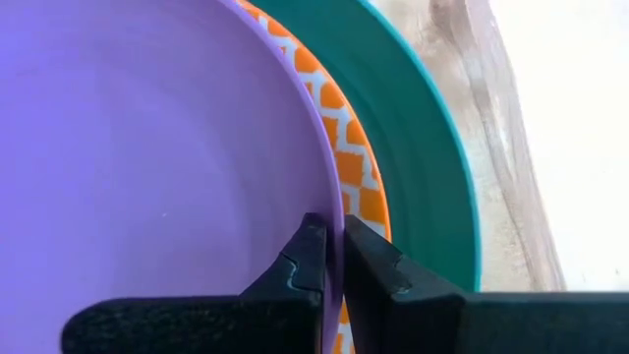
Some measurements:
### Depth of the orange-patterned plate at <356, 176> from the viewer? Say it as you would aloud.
eleven centimetres

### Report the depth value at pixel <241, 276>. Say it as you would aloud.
thirteen centimetres

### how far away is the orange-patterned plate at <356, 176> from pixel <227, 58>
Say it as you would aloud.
six centimetres

